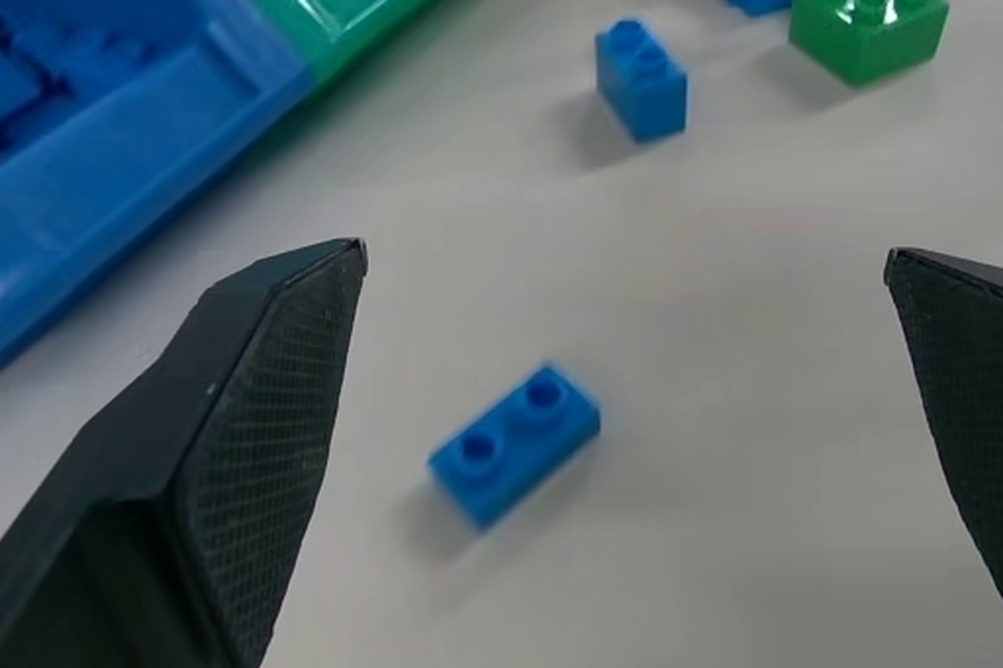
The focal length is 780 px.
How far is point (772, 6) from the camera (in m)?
0.268
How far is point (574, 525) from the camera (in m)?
0.142
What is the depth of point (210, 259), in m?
0.203
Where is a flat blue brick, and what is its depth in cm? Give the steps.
Location: (514, 443)
Edges: (452, 497), (581, 388)
Size in pixels = sqrt((581 - 452)^2 + (497 - 388)^2) = 169 px
True size ≈ 3.2 cm
Distance = focal length * true size / size in pixels = 780 * 3.2 / 169 = 14.8 cm
